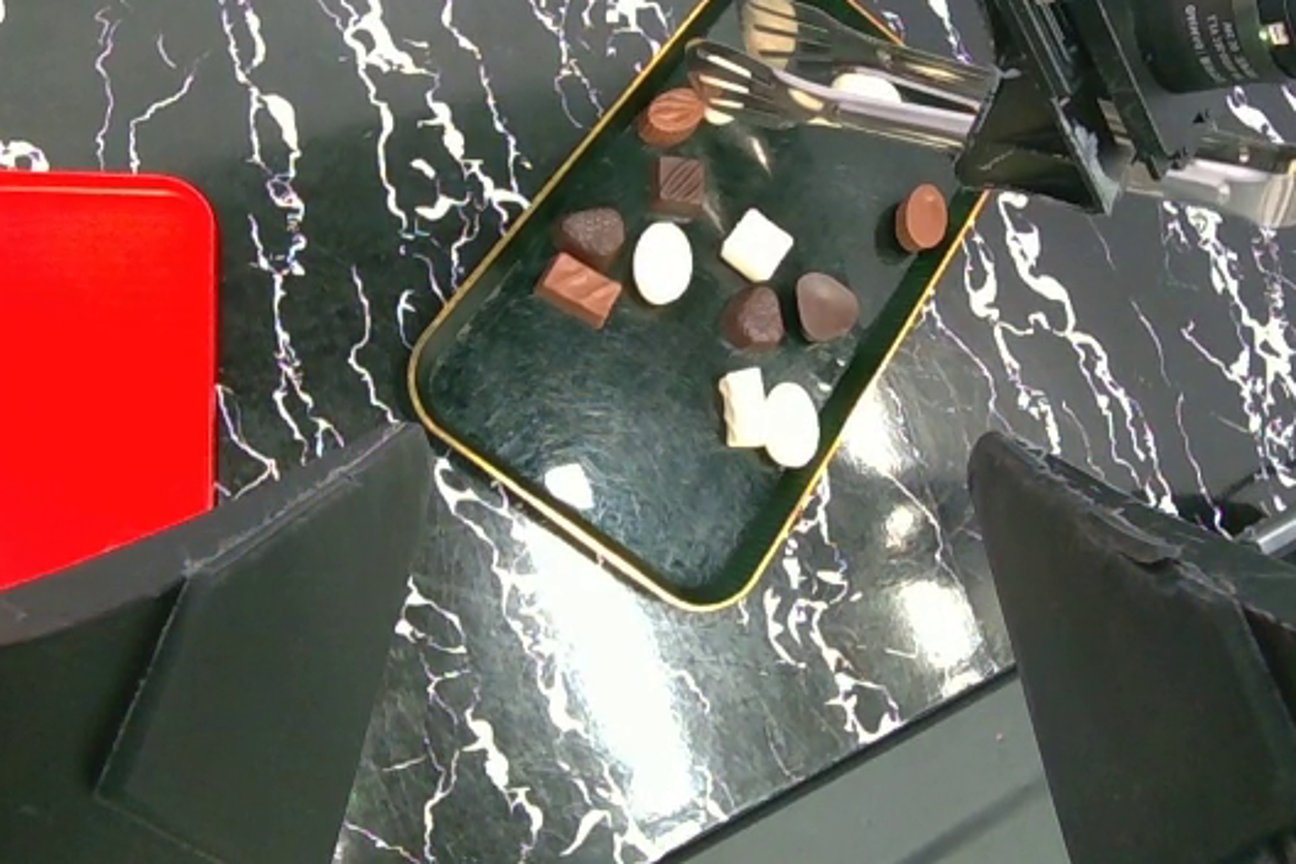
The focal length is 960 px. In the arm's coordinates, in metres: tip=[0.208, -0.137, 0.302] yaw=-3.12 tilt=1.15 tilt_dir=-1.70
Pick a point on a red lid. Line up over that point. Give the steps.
Red lid: at (74, 281)
Where the gripper would land: (488, 534)
Offset right in the picture ≈ -0.174 m
Offset up in the picture ≈ 0.096 m
Picture right, in the arm's axes = (cos(yaw), sin(yaw)) = (cos(-3.12), sin(-3.12)) = (-1.000, -0.022)
Picture up, in the arm's axes = (-sin(yaw), cos(yaw)) = (0.022, -1.000)
Move = offset right × picture right + offset up × picture up = -0.174 × (-1.000, -0.022) + 0.096 × (0.022, -1.000) = (0.176, -0.092) m
New position = tip + move = (0.208, -0.137) + (0.176, -0.092) = (0.384, -0.229) m
Length of the move = √(0.176² + (-0.092)²) = 0.199 m
Lined up already (within 0.02 m)? 0.199 ≥ 0.02, so no
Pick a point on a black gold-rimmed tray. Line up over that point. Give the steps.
Black gold-rimmed tray: at (526, 391)
Where the gripper would land: (488, 534)
Offset right in the picture ≈ 0.011 m
Offset up in the picture ≈ 0.064 m
Picture right, in the arm's axes = (cos(yaw), sin(yaw)) = (cos(-3.12), sin(-3.12)) = (-1.000, -0.022)
Picture up, in the arm's axes = (-sin(yaw), cos(yaw)) = (0.022, -1.000)
Move = offset right × picture right + offset up × picture up = 0.011 × (-1.000, -0.022) + 0.064 × (0.022, -1.000) = (-0.010, -0.064) m
New position = tip + move = (0.208, -0.137) + (-0.010, -0.064) = (0.198, -0.201) m
Length of the move = √((-0.010)² + (-0.064)²) = 0.065 m
Lined up already (within 0.02 m)? 0.065 ≥ 0.02, so no
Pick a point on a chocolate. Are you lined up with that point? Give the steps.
Chocolate: at (825, 305)
Where the gripper would land: (488, 534)
Offset right in the picture ≈ 0.151 m
Offset up in the picture ≈ 0.114 m
Picture right, in the arm's axes = (cos(yaw), sin(yaw)) = (cos(-3.12), sin(-3.12)) = (-1.000, -0.022)
Picture up, in the arm's axes = (-sin(yaw), cos(yaw)) = (0.022, -1.000)
Move = offset right × picture right + offset up × picture up = 0.151 × (-1.000, -0.022) + 0.114 × (0.022, -1.000) = (-0.148, -0.117) m
New position = tip + move = (0.208, -0.137) + (-0.148, -0.117) = (0.060, -0.254) m
Length of the move = √((-0.148)² + (-0.117)²) = 0.189 m
Lined up (within 0.02 m)? 0.189 ≥ 0.02, so no
